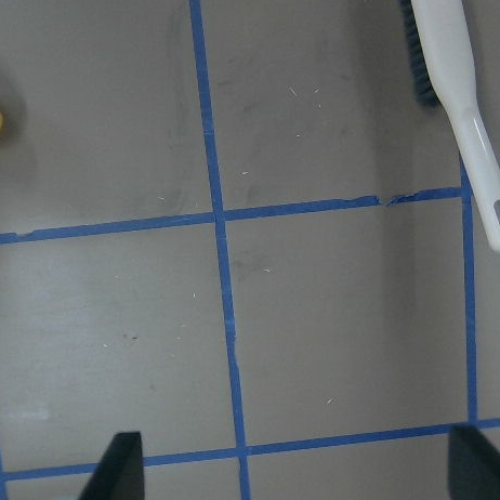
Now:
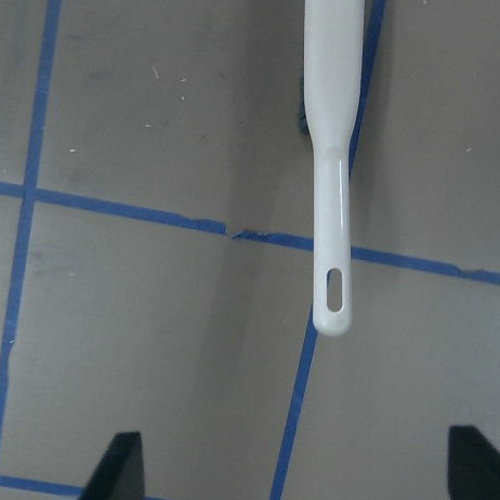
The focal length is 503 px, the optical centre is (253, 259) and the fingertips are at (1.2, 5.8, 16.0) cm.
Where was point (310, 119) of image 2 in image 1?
[439, 91]
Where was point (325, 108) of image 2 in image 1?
[451, 79]
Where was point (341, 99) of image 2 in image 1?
[462, 68]
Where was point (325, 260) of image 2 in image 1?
[488, 195]
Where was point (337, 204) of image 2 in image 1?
[481, 149]
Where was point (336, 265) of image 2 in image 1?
[499, 197]
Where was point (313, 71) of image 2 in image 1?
[434, 54]
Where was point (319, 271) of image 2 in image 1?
[486, 205]
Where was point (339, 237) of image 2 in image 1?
[493, 175]
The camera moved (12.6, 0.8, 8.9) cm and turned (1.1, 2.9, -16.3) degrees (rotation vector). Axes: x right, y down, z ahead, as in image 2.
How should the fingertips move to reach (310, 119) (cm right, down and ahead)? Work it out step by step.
Match in image 1: (439, 91)
Lens distortion: small
With the camera's turn undone = (439, 91) rotated by (-1.1, -2.9, 16.3) degrees = (447, 158)
Shift in x = 447 − 310 = 137 px
Pixels from centre = 447 − 253 = 194 px
Depth = (focal length × move right − pixels from centre × move ahead) / shift = (503 × 12.6 − 194 × 8.9) / 137 = (6337.8 − 1726.6) / 137 = 4611.2 / 137 = 33.7 cm
Right of the camera = (x − centre x) × depth / focal length = (310 − 253) × 33.7 / 503 = 3.8 cm
Down from the camera = (y − centre y) × depth / focal length = (119 − 259) × 33.7 / 503 = -9.4 cm
Offset = (right, down, depth) − fingertips = (3.8, -9.4, 33.7) − (1.2, 5.8, 16.0) = (2.6, -15.2, 17.7) cm
Between the fingers? no
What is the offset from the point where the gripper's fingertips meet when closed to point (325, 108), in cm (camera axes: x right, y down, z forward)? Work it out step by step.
Match in image 1: (451, 79)
Lens distortion: small
With the camera's turn undone = (451, 79) rotated by (-1.1, -2.9, 16.3) degrees = (461, 151)
Shift in x = 461 − 325 = 136 px
Pixels from centre = 461 − 253 = 208 px
Depth = (focal length × move right − pixels from centre × move ahead) / shift = (503 × 12.6 − 208 × 8.9) / 136 = (6337.8 − 1851.2) / 136 = 4486.6 / 136 = 33.0 cm
Right of the camera = (x − centre x) × depth / focal length = (325 − 253) × 33.0 / 503 = 4.7 cm
Down from the camera = (y − centre y) × depth / focal length = (108 − 259) × 33.0 / 503 = -9.9 cm
Offset = (right, down, depth) − fingertips = (4.7, -9.9, 33.0) − (1.2, 5.8, 16.0) = (3.5, -15.7, 17.0) cm
Between the fingers? no
